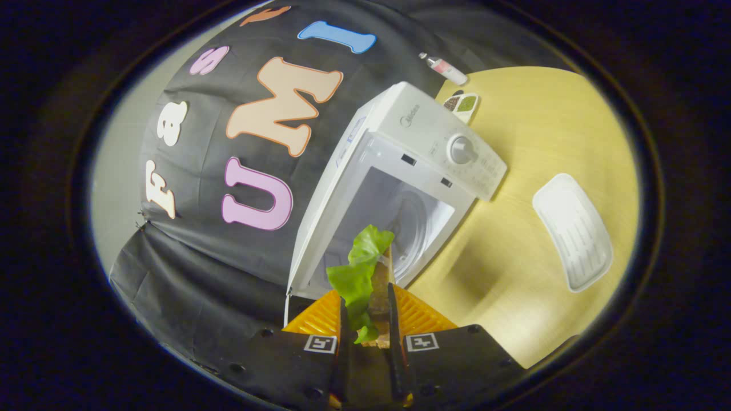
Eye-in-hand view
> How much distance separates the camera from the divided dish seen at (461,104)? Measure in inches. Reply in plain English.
The camera sees the divided dish seen at (461,104) at a depth of 15.6in.
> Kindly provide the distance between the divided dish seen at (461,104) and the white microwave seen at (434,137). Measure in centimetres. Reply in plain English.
distance from the divided dish seen at (461,104) to the white microwave seen at (434,137) is roughly 37.1cm
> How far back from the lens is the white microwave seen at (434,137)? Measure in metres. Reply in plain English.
The z-distance from the camera to the white microwave seen at (434,137) is 0.199m.
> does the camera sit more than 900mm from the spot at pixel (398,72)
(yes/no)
no
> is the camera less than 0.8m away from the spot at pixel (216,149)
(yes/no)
yes
